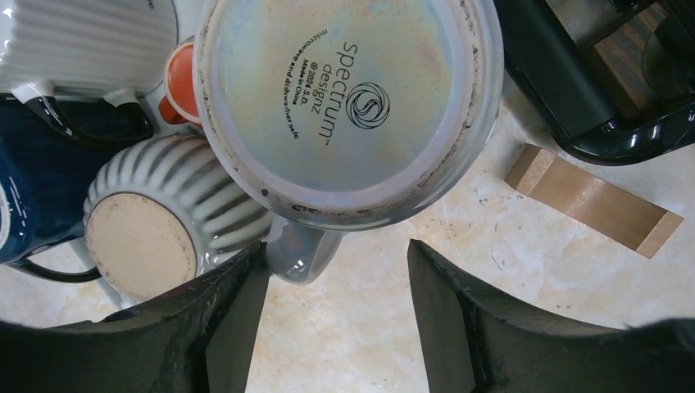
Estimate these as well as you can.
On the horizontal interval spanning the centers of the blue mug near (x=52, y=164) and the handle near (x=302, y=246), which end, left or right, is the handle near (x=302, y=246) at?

Right.

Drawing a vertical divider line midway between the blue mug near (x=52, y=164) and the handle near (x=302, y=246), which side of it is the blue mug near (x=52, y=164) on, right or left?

Left.

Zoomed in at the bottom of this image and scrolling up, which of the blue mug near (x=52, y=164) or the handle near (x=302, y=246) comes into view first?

The handle.

